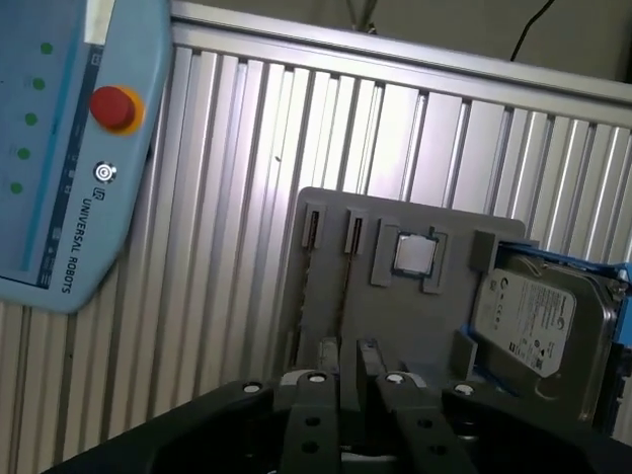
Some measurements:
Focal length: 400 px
The distance from the camera to the grey parts tray near [325, 285] is 0.354 meters.
Taking the pale blue pendant near [53, 144] as the reference, pixel [446, 365] is farther away by 0.055 meters.
The grey parts tray near [325, 285] and the pale blue pendant near [53, 144] are 0.247 meters apart.
The estimated depth of pixel [325, 179] from the camera is 0.352 meters.
